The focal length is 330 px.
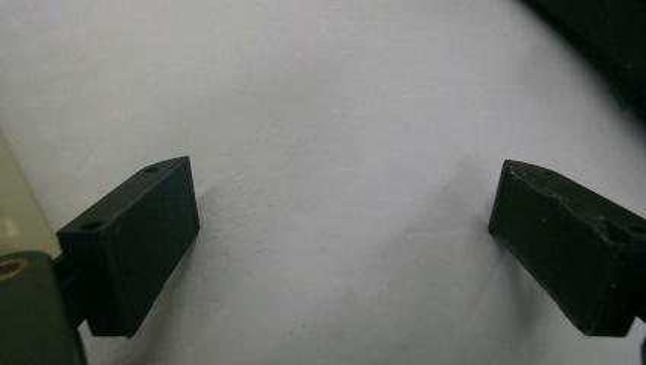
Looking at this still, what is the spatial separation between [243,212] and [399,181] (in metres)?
0.049

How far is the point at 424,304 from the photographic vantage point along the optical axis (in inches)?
3.46

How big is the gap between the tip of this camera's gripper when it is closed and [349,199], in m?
0.012

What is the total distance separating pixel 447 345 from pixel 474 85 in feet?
0.295

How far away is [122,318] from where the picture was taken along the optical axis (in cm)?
6.1

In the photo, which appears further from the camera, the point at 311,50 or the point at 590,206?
the point at 311,50

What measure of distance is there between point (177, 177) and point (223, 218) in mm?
22

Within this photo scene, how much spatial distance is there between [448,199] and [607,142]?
0.208ft

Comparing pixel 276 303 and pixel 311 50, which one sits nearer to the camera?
pixel 276 303

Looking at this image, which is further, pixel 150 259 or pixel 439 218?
pixel 439 218

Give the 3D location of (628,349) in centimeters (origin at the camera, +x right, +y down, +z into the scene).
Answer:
(7.4, 4.0, 8.0)

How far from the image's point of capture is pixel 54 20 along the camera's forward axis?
0.130 m

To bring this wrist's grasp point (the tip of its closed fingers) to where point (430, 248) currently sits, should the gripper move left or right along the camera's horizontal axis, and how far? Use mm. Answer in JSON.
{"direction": "right", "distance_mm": 21}

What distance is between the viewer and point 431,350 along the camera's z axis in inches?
3.28

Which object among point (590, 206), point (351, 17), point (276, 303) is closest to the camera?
point (590, 206)

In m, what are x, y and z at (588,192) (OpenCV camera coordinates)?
(0.057, 0.002, 0.070)

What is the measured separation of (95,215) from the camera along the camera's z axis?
0.062 metres

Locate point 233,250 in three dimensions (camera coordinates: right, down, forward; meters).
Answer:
(-0.025, 0.019, 0.093)

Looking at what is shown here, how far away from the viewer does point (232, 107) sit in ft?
0.375

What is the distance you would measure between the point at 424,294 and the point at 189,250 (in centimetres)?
6.6

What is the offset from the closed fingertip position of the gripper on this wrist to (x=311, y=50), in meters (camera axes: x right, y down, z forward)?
(-0.014, -0.057, 0.014)

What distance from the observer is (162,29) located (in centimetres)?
13.0

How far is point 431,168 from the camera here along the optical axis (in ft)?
0.348

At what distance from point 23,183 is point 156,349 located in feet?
0.221

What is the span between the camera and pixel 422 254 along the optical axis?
94 millimetres

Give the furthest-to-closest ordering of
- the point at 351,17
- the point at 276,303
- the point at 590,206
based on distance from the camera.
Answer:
the point at 351,17 → the point at 276,303 → the point at 590,206

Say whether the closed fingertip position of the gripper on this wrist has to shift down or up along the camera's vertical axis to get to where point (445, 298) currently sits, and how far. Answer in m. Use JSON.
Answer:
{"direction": "down", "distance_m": 0.025}
